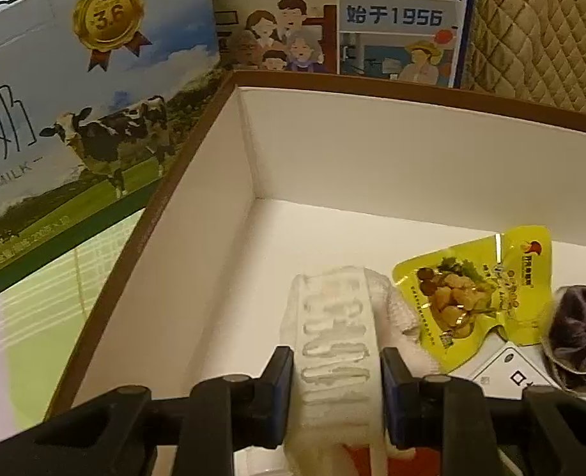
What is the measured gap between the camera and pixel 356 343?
0.134 m

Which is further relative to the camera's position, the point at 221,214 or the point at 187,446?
the point at 221,214

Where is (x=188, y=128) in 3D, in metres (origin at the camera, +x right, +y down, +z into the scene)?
(-0.082, -0.084, 0.355)

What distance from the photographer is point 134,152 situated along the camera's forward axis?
1.115 ft

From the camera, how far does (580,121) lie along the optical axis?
0.245 metres

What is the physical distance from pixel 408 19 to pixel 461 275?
20.6 cm

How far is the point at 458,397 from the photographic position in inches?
3.54

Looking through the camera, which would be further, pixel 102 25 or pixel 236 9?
pixel 236 9

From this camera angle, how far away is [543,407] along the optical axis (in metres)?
0.080

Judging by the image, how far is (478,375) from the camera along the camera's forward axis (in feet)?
0.781

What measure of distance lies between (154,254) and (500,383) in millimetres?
193

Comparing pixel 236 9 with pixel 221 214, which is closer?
pixel 221 214

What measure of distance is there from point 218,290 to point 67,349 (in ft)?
0.389

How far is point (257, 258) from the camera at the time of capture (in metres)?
0.340

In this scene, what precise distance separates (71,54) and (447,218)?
0.283m

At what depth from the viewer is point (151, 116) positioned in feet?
1.078

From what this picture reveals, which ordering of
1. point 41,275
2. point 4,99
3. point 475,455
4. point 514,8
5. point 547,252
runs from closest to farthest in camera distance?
point 475,455, point 4,99, point 547,252, point 41,275, point 514,8

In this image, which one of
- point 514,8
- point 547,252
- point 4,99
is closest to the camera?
point 4,99

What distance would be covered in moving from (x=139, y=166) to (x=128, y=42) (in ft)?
0.333

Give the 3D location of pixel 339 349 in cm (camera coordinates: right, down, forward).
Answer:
(1.3, 3.2, 13.4)

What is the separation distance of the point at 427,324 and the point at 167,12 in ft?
0.858

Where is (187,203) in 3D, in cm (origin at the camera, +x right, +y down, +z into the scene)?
(-5.8, -1.9, 25.6)

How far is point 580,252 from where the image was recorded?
0.317 m
